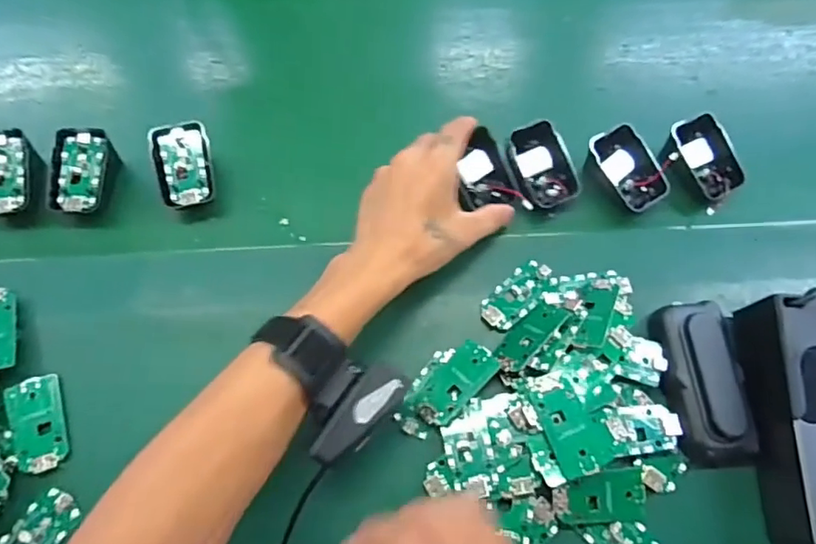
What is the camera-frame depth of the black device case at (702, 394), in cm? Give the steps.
Edge pixels: (681, 304), (723, 466)
True span parallel to the image plane ~ 11.6 cm
Span in the image = sqrt((723 - 681)**2 + (466 - 304)**2) = 167 px
Focal length ~ 550 px
Distance from the camera = focal length * true span / span in the image = 550 * 11.6 / 167 = 38.2 cm
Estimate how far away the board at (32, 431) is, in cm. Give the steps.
Edge pixels: (36, 376), (36, 475)
True span parallel to the image plane ~ 6.7 cm
Span in the image = 475 - 376 = 99 px
Distance from the camera = focal length * true span / span in the image = 550 * 6.7 / 99 = 37.2 cm
